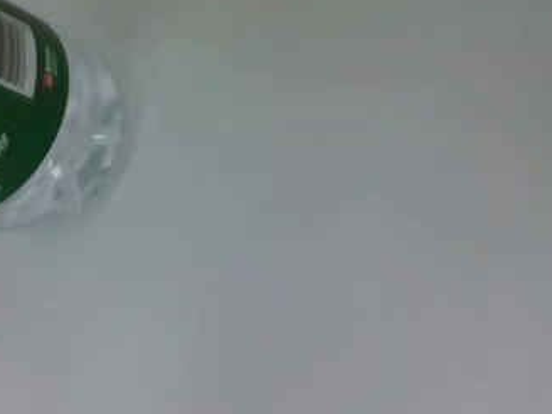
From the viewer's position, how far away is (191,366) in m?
0.267

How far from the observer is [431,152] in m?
0.248

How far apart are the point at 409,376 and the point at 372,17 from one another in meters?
0.094

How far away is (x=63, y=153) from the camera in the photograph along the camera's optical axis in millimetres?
276

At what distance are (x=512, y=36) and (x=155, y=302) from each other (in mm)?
116

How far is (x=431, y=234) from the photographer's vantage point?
9.54 inches

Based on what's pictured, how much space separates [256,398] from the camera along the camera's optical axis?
0.255 m

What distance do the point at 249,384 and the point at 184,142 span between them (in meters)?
0.071

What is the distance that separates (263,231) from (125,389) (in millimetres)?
55

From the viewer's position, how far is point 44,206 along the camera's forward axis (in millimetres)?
284

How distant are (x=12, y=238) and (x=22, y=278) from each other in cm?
1.3

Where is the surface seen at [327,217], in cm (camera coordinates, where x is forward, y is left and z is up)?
(25.8, -1.3, -0.3)

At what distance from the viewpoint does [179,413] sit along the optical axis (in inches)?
10.43

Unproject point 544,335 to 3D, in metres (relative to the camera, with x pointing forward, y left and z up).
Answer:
(0.223, -0.059, -0.029)

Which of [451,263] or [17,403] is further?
[17,403]

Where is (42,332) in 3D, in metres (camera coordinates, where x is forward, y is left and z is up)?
(0.293, 0.063, -0.034)

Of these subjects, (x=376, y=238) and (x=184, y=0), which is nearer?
(x=376, y=238)

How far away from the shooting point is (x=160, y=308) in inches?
10.87

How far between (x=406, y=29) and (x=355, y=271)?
64mm

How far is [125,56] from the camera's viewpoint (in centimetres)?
30.5

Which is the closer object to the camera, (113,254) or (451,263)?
(451,263)
